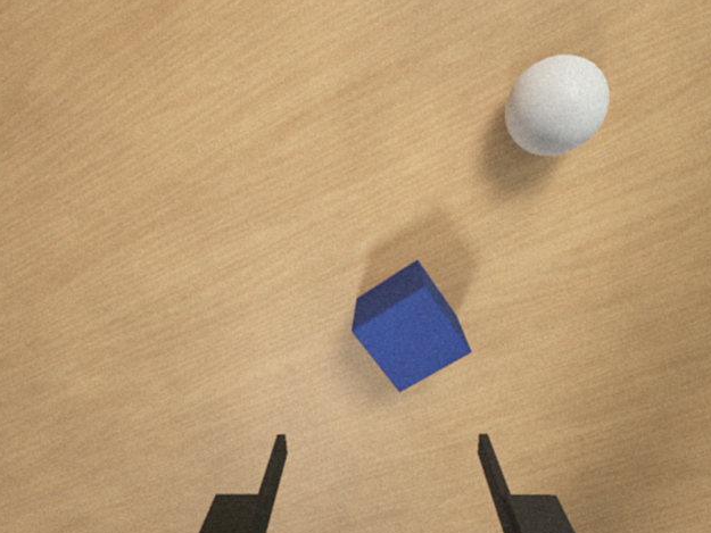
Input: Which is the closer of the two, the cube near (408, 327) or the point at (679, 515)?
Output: the cube near (408, 327)
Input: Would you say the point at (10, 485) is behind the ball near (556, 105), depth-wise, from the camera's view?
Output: yes
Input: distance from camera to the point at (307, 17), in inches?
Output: 7.7 inches
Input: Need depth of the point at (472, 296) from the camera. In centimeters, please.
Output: 23.7 centimeters
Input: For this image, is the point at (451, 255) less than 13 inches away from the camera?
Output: yes
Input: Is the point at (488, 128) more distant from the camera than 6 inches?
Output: yes
